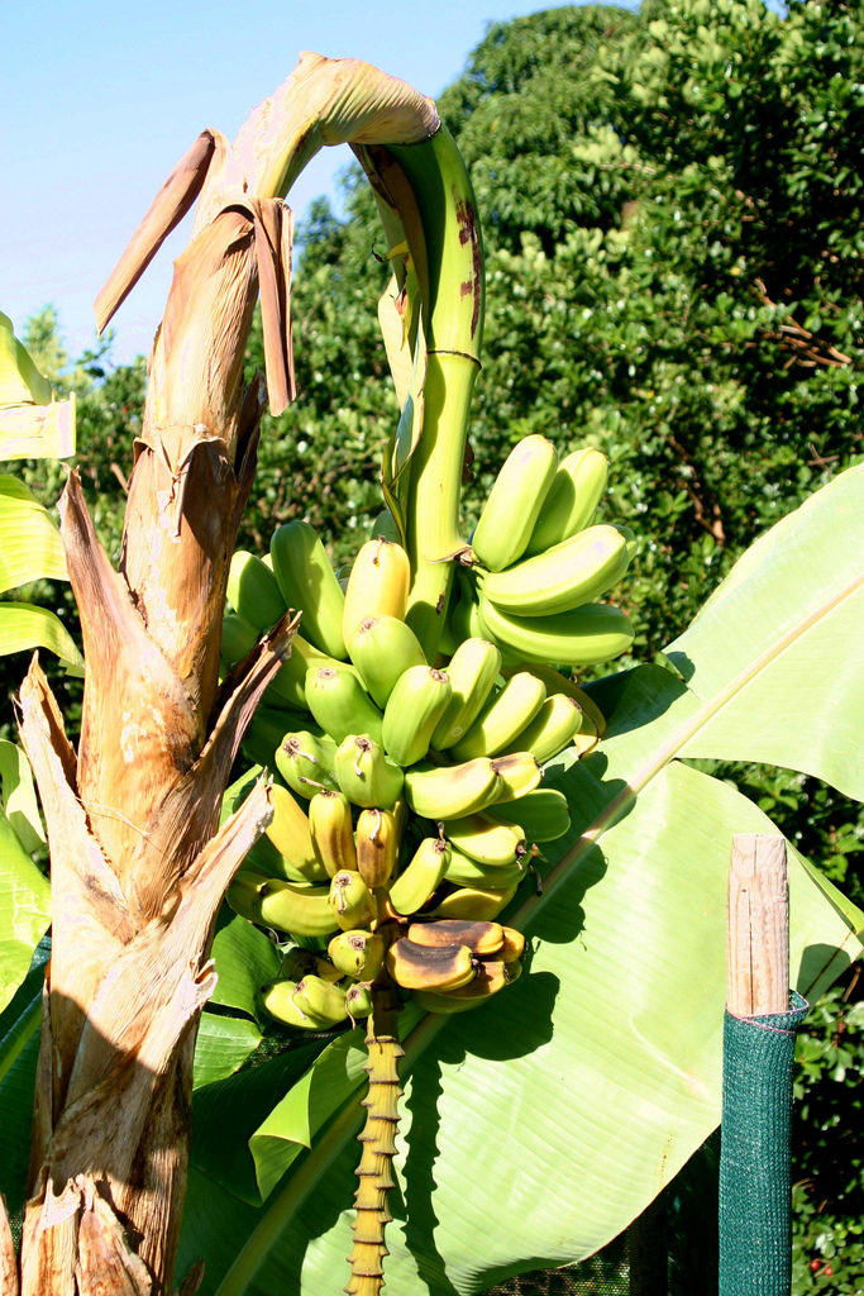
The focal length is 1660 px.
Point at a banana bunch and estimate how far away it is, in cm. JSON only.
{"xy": [419, 742], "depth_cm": 142.7}
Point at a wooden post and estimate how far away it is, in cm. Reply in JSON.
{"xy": [758, 927], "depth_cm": 141.0}
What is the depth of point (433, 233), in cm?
153.4
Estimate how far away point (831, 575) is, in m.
1.844
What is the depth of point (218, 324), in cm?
133.5
